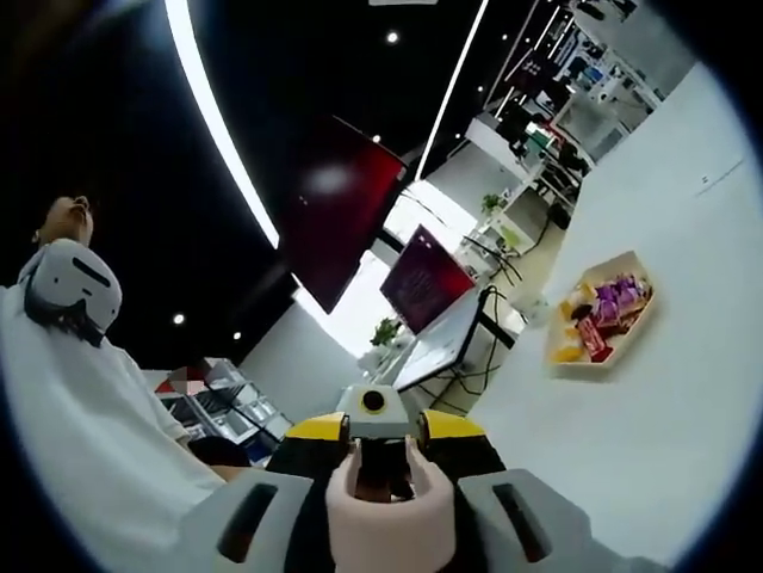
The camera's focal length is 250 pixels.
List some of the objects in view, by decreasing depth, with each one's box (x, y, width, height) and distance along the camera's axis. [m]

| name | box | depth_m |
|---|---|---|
| green potted plant | [482, 193, 25, 22] | 3.751 |
| green potted plant | [371, 318, 30, 29] | 2.666 |
| metal shelf | [156, 359, 135, 85] | 2.001 |
| large red display screen | [380, 226, 94, 108] | 0.754 |
| large red display screen | [277, 117, 128, 196] | 0.611 |
| yellow wrapped candy | [554, 346, 30, 17] | 0.274 |

